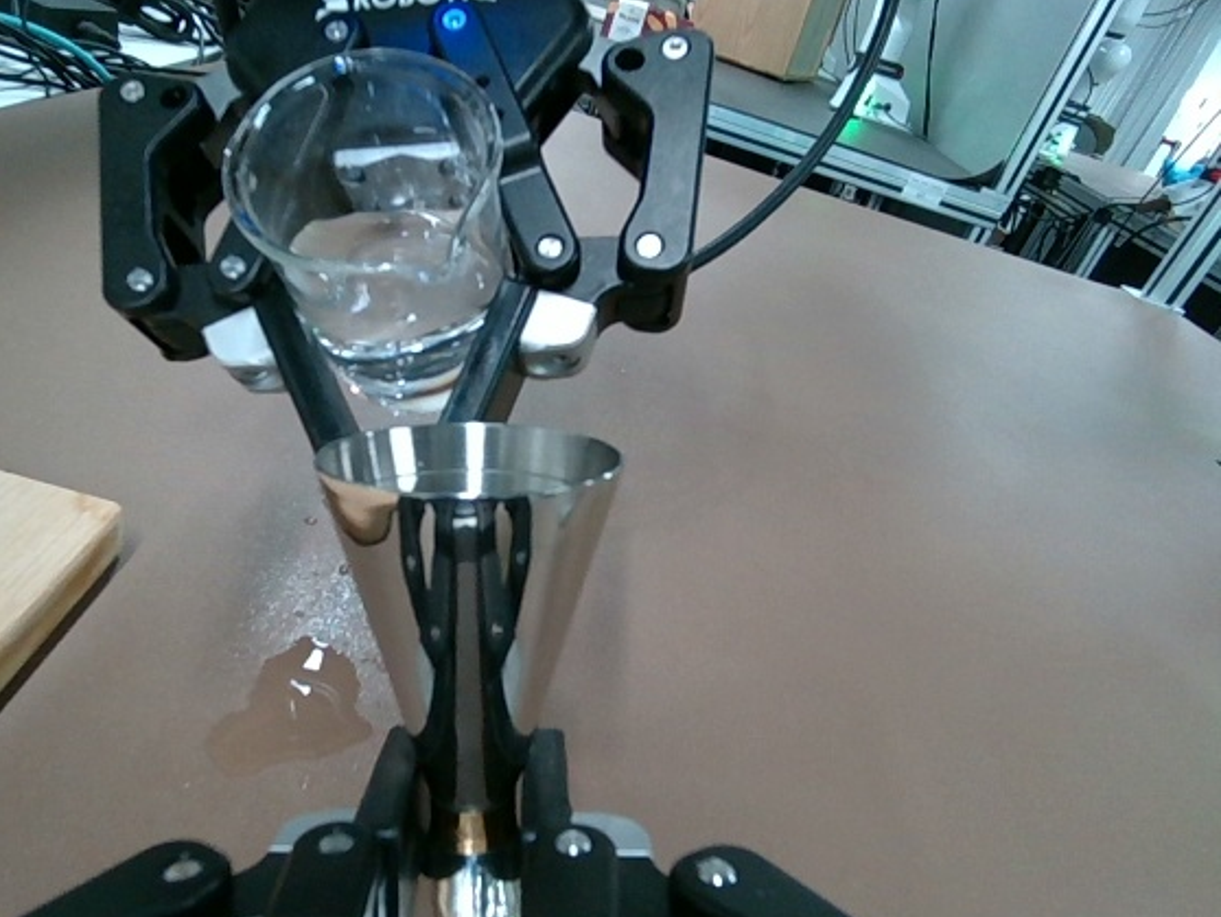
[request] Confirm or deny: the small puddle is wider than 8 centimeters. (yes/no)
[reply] No.
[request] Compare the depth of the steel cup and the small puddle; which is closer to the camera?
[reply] The steel cup.
